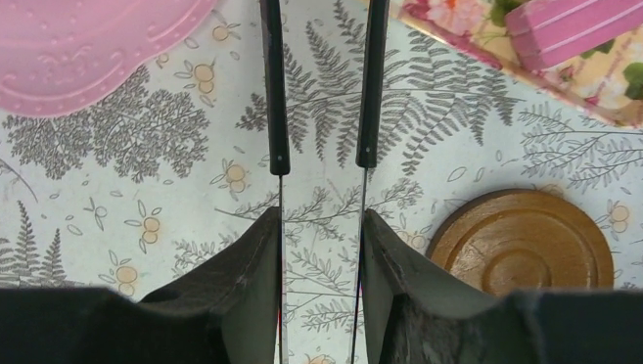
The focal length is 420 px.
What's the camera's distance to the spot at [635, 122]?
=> approx. 0.221 metres
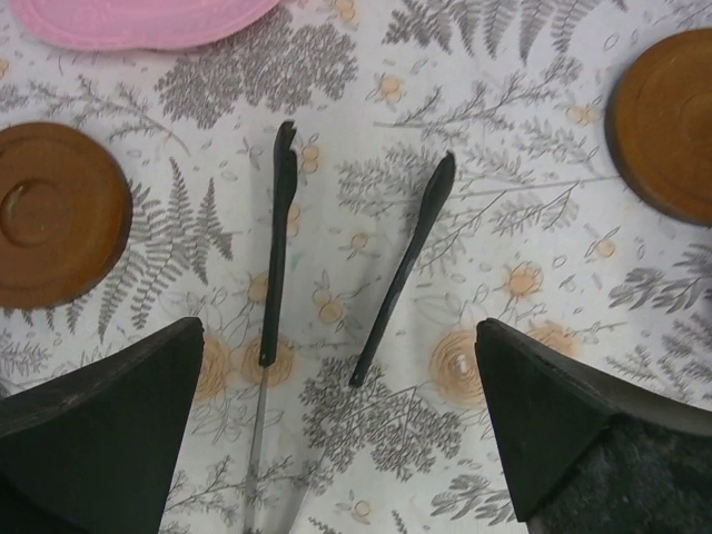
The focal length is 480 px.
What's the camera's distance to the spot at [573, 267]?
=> approx. 0.260 metres
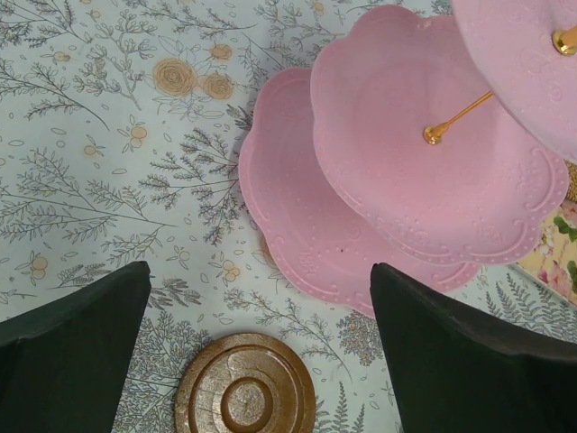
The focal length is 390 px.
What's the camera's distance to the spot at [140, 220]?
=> approx. 0.308 metres
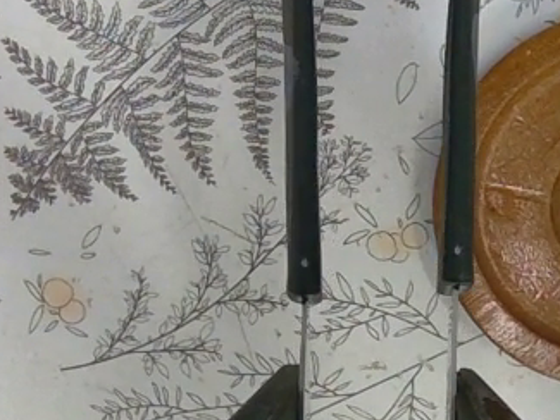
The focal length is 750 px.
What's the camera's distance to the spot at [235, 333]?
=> approx. 0.239 metres
